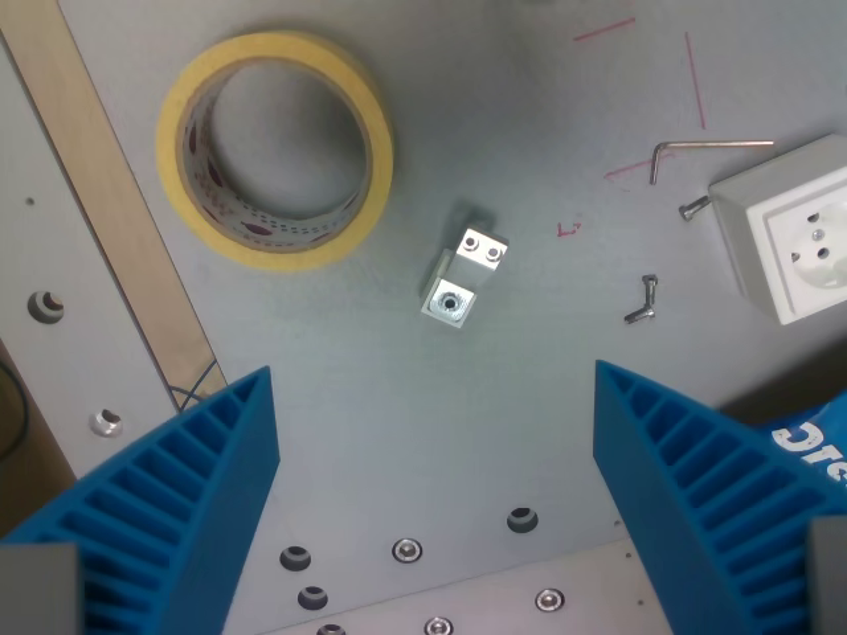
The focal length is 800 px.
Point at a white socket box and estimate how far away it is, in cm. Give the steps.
Position in the image: (792, 242)
Opposite edges: (774, 159), (828, 308)
Span in pixels = √((828 − 774)² + (308 − 159)²) = 158 px
Physical span ≈ 7.6 cm
Distance = focal length × physical span / span in pixels = 800 × 7.6 / 158 = 38.5 cm
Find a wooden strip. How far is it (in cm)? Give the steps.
Position in the image: (113, 185)
Opposite edges: (81, 209), (137, 184)
Span in pixels = √((137 − 81)² + (209 − 184)²) = 61 px
Physical span ≈ 3.1 cm
Distance = focal length × physical span / span in pixels = 800 × 3.1 / 61 = 40.7 cm
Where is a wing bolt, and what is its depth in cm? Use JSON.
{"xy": [645, 299], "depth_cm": 42.3}
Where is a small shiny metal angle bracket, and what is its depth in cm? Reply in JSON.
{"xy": [463, 277], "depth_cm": 38.9}
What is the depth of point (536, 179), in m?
0.397
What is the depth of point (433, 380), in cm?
43.9
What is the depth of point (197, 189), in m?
0.355
